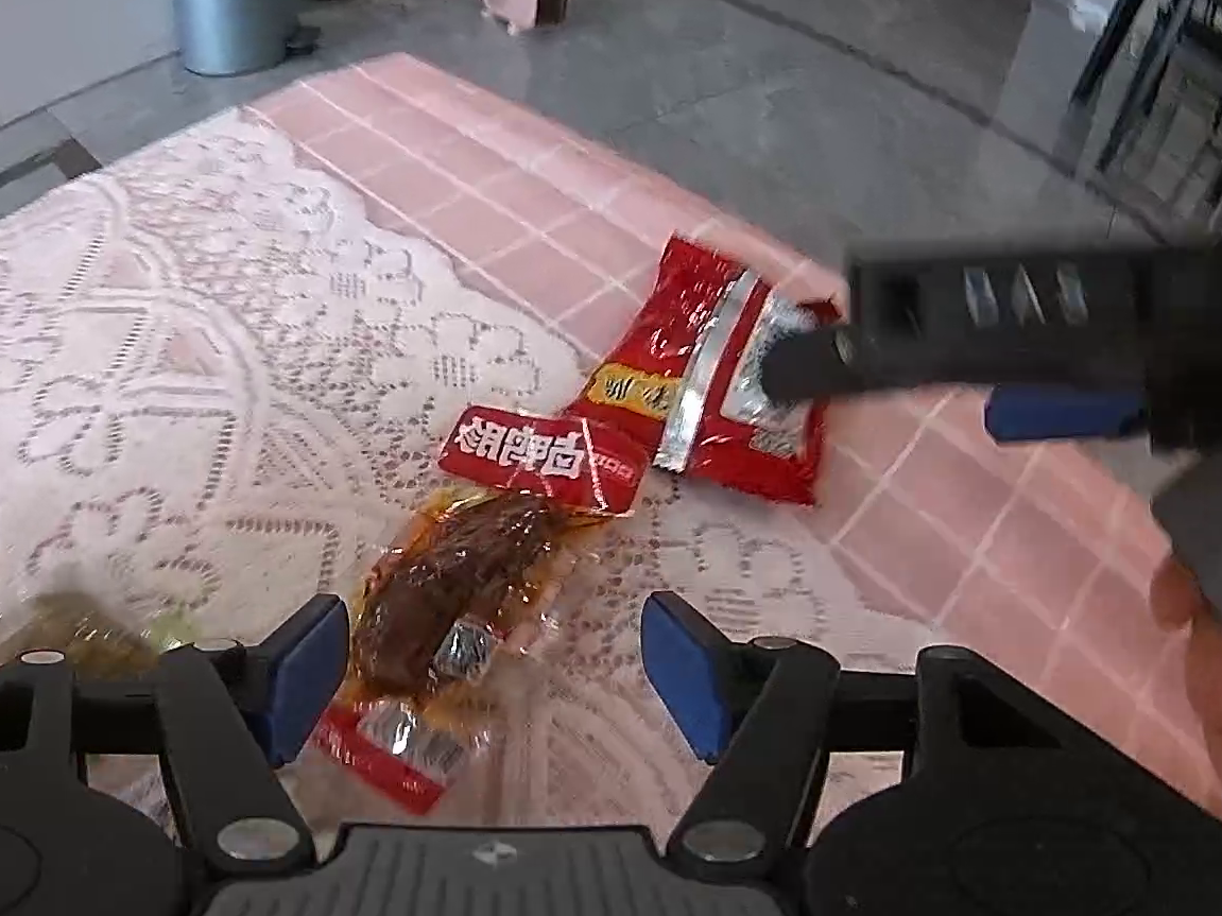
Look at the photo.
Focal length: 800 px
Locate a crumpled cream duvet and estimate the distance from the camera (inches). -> I can't spot any crumpled cream duvet.
Give the pixel coordinates of a blurred greenish packet. -> (99,636)
How long is the small red packet at (545,456) physically? -> 2.6 inches
